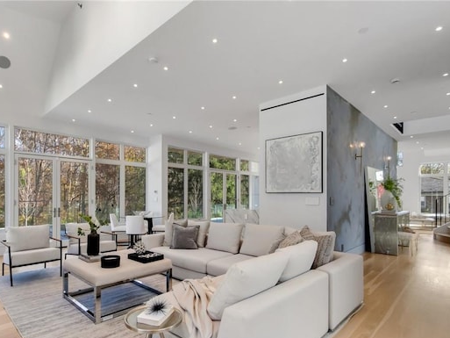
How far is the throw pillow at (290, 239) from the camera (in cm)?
309.1
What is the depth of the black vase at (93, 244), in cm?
363.5
